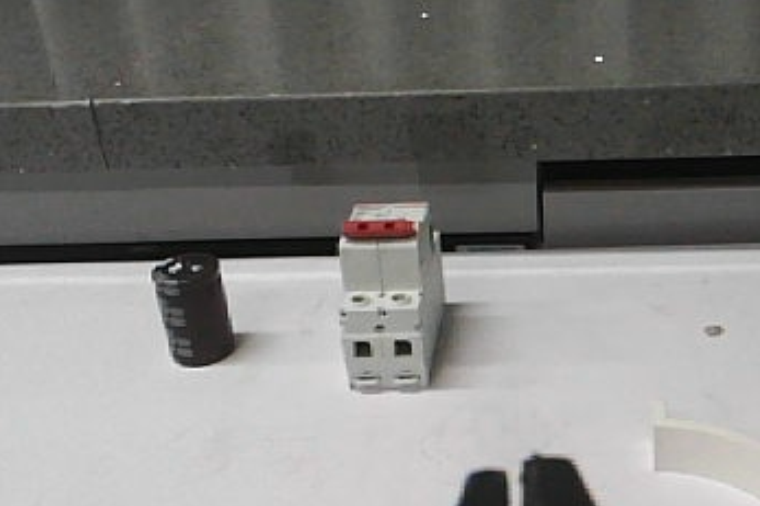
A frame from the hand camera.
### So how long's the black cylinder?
Roughly 53 mm.

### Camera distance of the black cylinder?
Roughly 493 mm.

